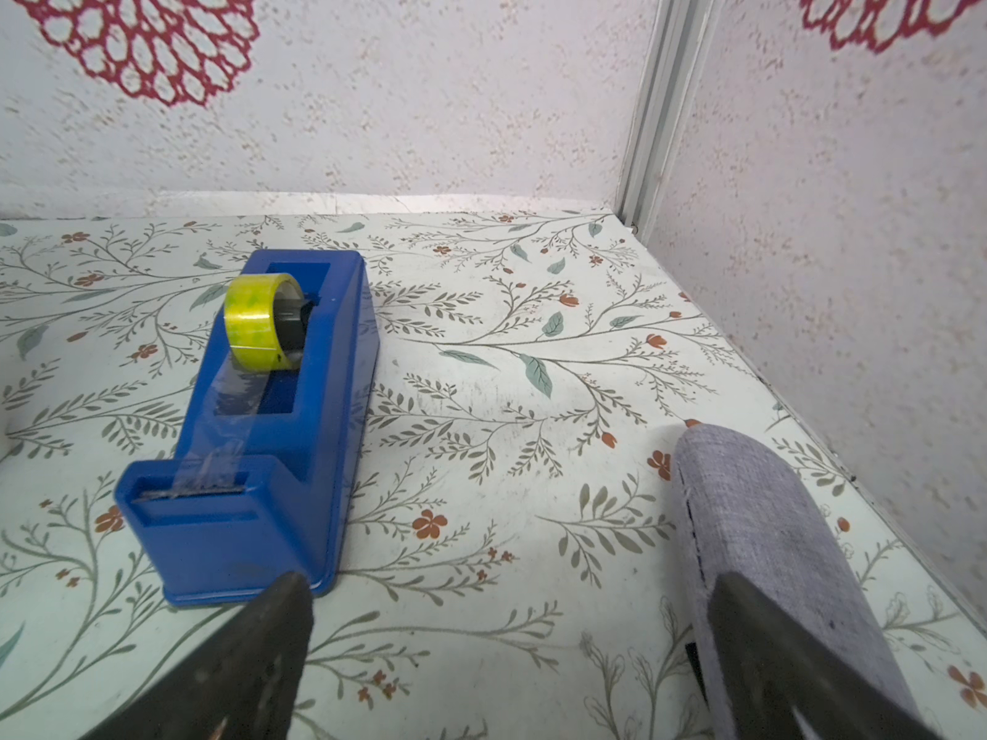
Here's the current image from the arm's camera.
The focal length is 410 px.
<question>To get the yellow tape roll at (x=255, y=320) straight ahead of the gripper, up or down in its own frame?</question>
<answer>up</answer>
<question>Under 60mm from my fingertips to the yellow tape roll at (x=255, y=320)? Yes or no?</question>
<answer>no</answer>
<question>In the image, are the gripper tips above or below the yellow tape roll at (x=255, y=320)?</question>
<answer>below</answer>
